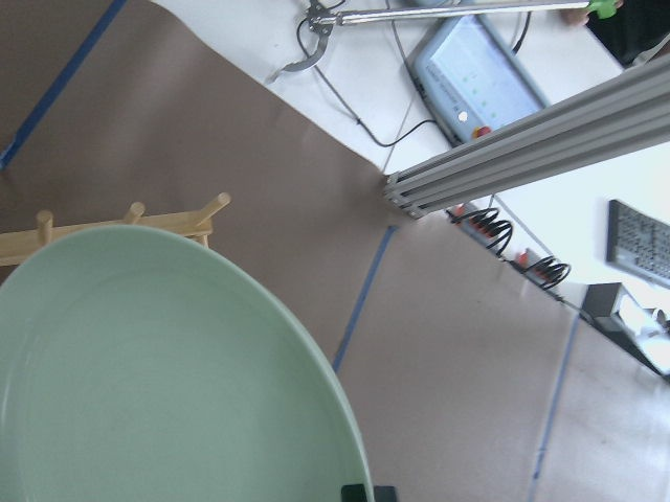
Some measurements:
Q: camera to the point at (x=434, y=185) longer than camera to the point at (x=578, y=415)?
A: no
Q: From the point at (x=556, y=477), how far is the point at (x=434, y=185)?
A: roughly 48.1 centimetres
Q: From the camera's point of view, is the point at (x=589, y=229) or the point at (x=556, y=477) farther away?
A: the point at (x=589, y=229)
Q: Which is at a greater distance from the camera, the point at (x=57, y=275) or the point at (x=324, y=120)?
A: The farther one is the point at (x=324, y=120).
